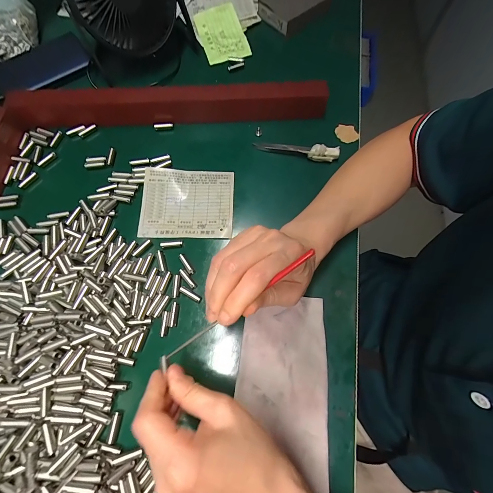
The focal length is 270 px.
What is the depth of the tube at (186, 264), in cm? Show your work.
Edge pixels: (179, 254), (193, 274)
Real size across the line of sight ≈ 2.6 cm
Apparent size = √((193 - 179)² + (274 - 254)²) = 24 px
Depth = focal length · real size / apparent size = 270 · 2.6 / 24 = 29.2 cm
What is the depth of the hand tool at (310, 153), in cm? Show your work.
Edge pixels: (253, 145), (340, 149)
Real size across the line of sight ≈ 11.0 cm
Apparent size = √((340 - 253)² + (149 - 145)²) = 87 px
Depth = focal length · real size / apparent size = 270 · 11.0 / 87 = 34.1 cm
